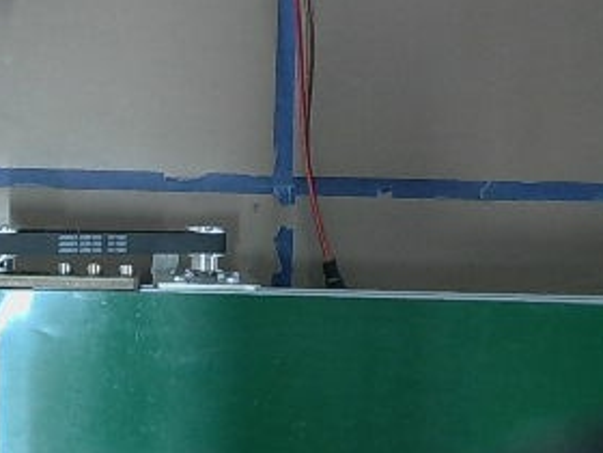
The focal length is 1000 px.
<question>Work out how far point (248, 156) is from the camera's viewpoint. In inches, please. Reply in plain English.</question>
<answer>The camera sees point (248, 156) at a depth of 20.5 in.</answer>
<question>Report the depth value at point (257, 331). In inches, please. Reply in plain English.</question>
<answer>From the lens, point (257, 331) is about 17.9 in away.</answer>
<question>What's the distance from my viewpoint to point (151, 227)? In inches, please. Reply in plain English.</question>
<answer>The distance between the camera and point (151, 227) comes out to 20.4 in.</answer>
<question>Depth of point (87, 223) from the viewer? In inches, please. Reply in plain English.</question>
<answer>The scene depth at point (87, 223) is 20.2 in.</answer>
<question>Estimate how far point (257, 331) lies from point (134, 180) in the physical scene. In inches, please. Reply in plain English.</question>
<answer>The straight-line distance between point (134, 180) and point (257, 331) is 4.5 in.</answer>
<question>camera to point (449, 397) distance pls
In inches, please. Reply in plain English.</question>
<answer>The distance from the camera to point (449, 397) is 18.5 in.</answer>
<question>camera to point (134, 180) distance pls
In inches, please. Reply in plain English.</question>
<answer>The z-distance from the camera to point (134, 180) is 20.3 in.</answer>
